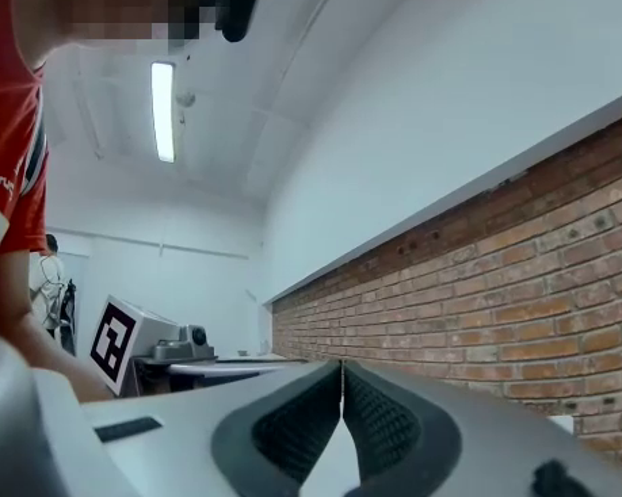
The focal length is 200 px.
Camera distance of point (239, 316) (meters)?
~2.73 meters
Estimate depth: point (248, 298). Answer in meters.
~2.88 meters
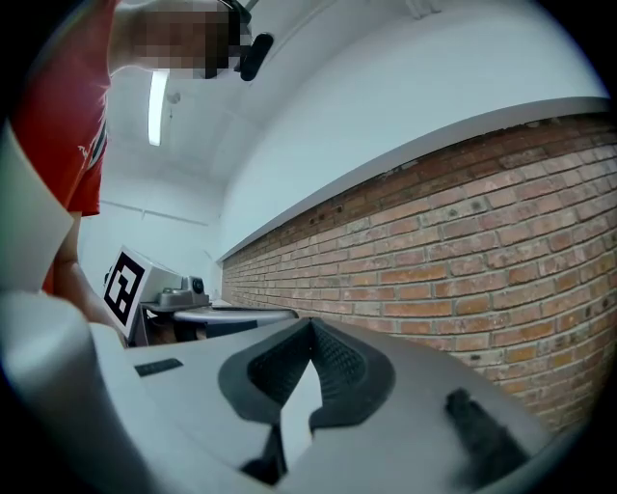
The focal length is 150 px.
Camera distance of point (209, 323) (meters)?
~0.09 meters
Estimate depth: point (306, 207). Answer in meters.
~0.81 meters
